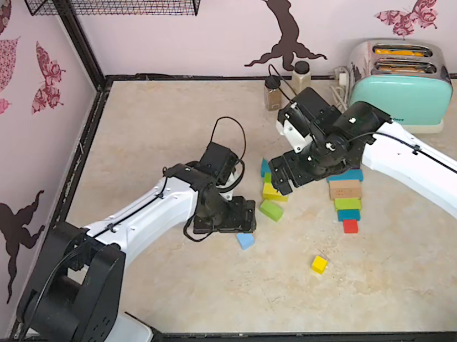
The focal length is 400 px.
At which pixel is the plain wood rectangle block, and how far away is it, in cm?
(336, 187), 99.0 cm
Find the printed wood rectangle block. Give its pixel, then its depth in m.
(336, 191), 0.978 m
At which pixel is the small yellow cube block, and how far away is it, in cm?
(320, 264), 85.7 cm
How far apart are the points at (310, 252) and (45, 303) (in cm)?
56.5
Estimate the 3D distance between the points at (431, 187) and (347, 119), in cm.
14.1
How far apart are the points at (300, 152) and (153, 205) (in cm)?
28.0
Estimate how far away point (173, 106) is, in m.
1.19
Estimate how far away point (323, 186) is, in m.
1.00
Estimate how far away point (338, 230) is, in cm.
93.0
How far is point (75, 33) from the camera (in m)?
1.10
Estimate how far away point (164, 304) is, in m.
0.84
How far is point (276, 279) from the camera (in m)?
0.86
